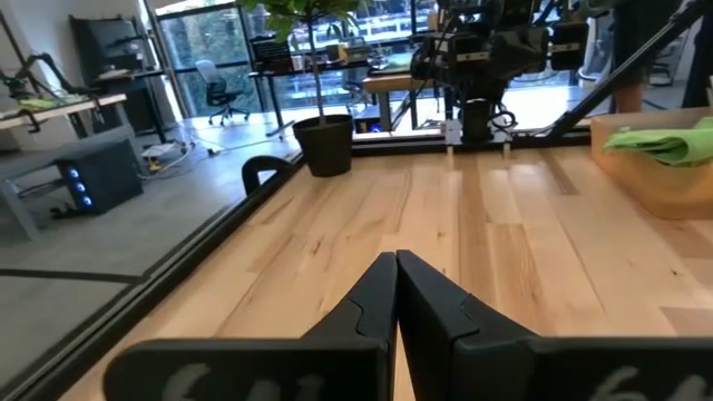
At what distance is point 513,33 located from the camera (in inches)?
19.35

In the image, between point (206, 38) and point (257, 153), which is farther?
point (206, 38)

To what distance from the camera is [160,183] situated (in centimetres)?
355.8

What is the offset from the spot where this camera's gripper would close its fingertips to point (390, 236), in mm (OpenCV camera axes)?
(30, 23, 361)

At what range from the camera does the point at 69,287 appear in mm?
2044

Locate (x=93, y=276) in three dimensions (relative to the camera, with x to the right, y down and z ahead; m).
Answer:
(-1.588, 0.431, 2.126)

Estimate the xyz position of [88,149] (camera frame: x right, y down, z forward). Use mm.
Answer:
(-2242, -452, 2952)

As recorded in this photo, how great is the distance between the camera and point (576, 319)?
307mm

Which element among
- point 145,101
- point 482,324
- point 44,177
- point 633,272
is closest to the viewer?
point 482,324

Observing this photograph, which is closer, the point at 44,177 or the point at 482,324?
the point at 482,324

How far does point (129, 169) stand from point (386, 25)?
2.839 m

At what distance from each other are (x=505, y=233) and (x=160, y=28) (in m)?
5.268

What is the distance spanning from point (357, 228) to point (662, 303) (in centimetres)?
33.2

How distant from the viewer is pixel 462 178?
23.88 inches

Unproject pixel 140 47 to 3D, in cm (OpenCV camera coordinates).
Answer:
(-259.0, -186.0, 422.8)

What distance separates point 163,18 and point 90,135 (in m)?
1.954

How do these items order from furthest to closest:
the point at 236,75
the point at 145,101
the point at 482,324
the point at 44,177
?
the point at 236,75
the point at 145,101
the point at 44,177
the point at 482,324

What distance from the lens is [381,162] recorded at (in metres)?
0.738

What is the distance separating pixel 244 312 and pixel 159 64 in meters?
5.053

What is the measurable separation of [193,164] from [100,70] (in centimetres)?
143.7

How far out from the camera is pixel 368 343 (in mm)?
35

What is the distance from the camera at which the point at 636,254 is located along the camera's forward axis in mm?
371

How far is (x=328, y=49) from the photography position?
391.5cm

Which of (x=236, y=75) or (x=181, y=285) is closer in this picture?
(x=181, y=285)

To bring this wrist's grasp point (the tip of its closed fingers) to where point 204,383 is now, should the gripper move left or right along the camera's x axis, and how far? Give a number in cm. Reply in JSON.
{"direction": "left", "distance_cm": 2.6}

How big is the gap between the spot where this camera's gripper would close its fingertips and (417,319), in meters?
0.032

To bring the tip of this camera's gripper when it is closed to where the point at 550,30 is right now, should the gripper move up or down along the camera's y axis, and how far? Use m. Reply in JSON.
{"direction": "up", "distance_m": 0.266}
